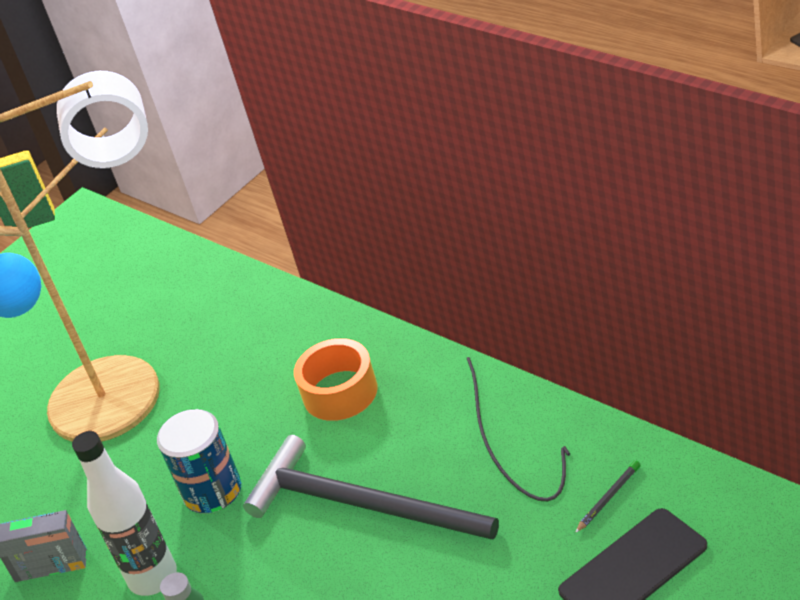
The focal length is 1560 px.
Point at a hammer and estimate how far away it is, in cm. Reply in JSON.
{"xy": [357, 496], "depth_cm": 179.8}
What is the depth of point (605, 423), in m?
1.834
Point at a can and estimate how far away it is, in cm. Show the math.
Pixel: (199, 461)
Endpoints: (179, 413), (219, 510)
Span in the image = sqrt((219 - 179)^2 + (510 - 413)^2) = 105 px
True span ≈ 12.6 cm
Depth = focal length * true span / span in the image = 1560 * 12.6 / 105 = 187.2 cm
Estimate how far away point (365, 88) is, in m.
2.391
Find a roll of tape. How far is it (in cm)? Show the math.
Pixel: (341, 395)
Endpoints: (299, 391), (371, 367)
Span in the image = sqrt((371 - 299)^2 + (391 - 367)^2) = 76 px
True span ≈ 9.3 cm
Depth = focal length * true span / span in the image = 1560 * 9.3 / 76 = 190.9 cm
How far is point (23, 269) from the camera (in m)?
1.768
